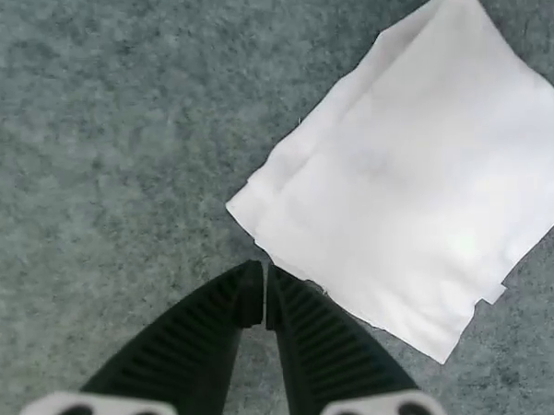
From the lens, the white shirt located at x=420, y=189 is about 0.228 m away.
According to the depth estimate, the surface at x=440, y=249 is 0.234 m from the camera.
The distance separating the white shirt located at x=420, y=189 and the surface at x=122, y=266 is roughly 0.179 m.
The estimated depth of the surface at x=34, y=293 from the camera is 0.252 m.
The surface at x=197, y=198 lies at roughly 0.243 m from the camera.
